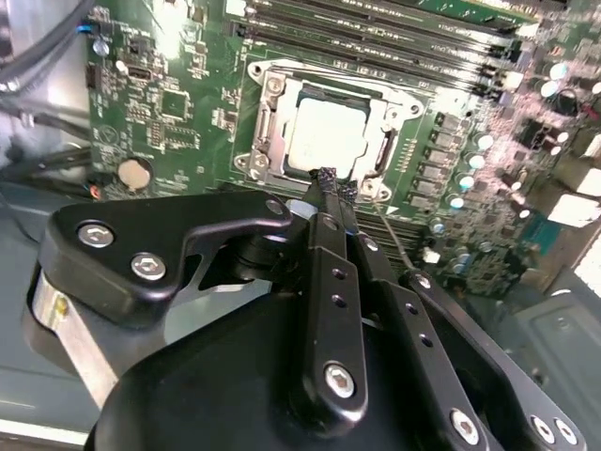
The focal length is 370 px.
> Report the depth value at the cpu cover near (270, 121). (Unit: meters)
I'd say 0.218 meters.
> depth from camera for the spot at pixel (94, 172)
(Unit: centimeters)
I'd estimate 24.1 centimeters.
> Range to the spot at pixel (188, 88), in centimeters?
21.6 centimeters or so.
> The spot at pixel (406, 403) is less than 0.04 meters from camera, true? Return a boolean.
False
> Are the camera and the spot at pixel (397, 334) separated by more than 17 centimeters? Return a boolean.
False
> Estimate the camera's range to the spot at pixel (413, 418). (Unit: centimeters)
I'd estimate 6.8 centimeters.
